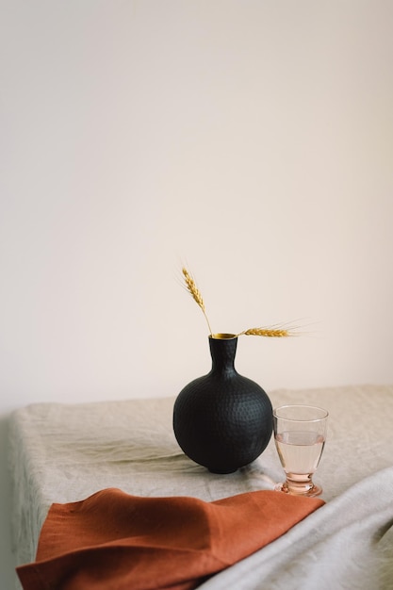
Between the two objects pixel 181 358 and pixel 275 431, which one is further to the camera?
pixel 181 358

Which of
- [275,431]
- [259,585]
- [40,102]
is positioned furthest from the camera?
[40,102]

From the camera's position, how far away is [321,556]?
82 cm

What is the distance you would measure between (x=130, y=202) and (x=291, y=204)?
396 mm

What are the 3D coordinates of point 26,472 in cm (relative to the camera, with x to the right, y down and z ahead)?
(-29, 31, 118)

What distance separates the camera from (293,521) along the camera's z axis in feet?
2.89

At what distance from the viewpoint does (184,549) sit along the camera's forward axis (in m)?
0.76

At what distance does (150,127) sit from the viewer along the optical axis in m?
1.54

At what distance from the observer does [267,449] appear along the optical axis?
1254mm

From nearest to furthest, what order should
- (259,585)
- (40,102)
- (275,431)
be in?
(259,585)
(275,431)
(40,102)

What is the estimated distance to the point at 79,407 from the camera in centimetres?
151

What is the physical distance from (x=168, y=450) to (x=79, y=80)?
812mm

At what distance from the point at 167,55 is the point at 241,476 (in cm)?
94

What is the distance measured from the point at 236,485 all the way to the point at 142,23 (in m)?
1.01

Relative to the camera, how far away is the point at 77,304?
1.55 meters

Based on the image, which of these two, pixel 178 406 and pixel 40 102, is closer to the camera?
pixel 178 406

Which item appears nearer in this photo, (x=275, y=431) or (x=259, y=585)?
(x=259, y=585)

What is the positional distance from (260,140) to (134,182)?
32 centimetres

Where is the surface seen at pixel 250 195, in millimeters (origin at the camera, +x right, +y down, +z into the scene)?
(128, -237, 1632)

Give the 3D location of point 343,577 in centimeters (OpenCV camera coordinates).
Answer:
(17, 33, 80)

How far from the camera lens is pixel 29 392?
1.56 m

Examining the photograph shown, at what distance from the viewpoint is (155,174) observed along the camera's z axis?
5.12 ft

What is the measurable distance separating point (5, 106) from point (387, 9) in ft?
3.08
